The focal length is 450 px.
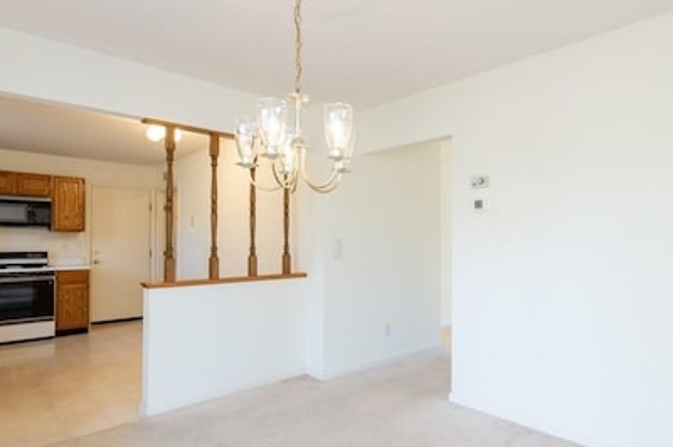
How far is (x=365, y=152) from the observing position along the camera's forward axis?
431cm

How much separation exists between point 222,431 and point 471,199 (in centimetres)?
241

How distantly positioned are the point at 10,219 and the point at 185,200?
2.07 m

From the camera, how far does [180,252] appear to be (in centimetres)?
669

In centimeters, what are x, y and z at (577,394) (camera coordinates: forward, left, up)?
(272, -153, -108)

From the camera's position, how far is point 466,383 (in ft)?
11.0

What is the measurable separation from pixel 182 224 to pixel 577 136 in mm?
5437

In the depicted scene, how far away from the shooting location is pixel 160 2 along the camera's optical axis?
2406mm

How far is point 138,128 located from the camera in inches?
186

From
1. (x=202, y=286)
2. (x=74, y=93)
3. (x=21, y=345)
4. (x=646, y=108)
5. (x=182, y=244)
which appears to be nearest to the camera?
(x=646, y=108)

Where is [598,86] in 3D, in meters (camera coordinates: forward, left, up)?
(2.69, -1.59, 0.83)

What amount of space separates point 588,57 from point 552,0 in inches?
24.2

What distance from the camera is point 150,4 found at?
243cm

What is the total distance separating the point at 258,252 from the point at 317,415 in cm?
223

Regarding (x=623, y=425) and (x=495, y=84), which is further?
(x=495, y=84)

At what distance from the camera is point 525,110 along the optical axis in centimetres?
305

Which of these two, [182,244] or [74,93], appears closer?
[74,93]

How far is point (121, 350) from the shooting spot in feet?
16.8

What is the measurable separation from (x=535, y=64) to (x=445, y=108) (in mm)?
762

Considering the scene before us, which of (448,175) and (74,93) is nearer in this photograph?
(74,93)

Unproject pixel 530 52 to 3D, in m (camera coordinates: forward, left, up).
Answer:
(2.95, -1.29, 1.12)

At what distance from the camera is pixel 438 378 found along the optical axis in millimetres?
3955

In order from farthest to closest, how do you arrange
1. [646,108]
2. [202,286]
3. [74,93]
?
1. [202,286]
2. [74,93]
3. [646,108]
